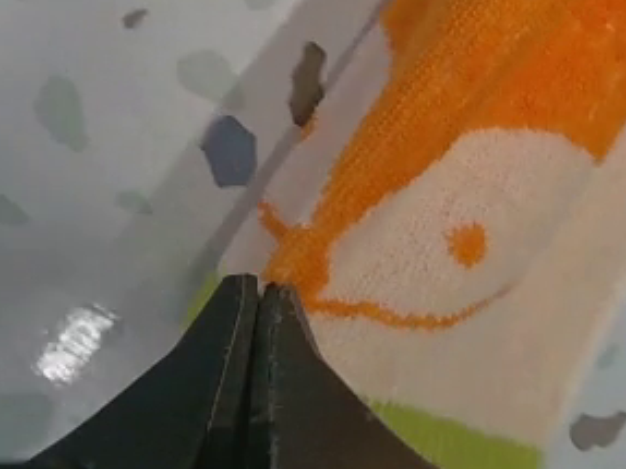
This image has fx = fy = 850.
Question: Estimate the real-world distance between the point at (576, 99) and the point at (232, 459). (Unit: centimetres) Format: JSON
Answer: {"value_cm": 14.0}

Question: Can you see whether the point at (241, 241) or the point at (483, 391) is farther from the camera? Format: JSON
Answer: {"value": "point at (483, 391)"}

Question: Distance, the point at (472, 1) to the point at (241, 241) in centimetres? Format: JSON
Answer: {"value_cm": 7.1}

Question: what depth is the point at (284, 158) at
(Unit: centimetres) Format: JSON
Answer: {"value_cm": 18.6}

Question: Order the point at (151, 245) and the point at (232, 459) by distance to the camera: which is closest? Format: JSON
Answer: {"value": "point at (232, 459)"}

Question: Camera distance of the point at (472, 1) in centimetres? Format: JSON
Answer: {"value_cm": 15.4}

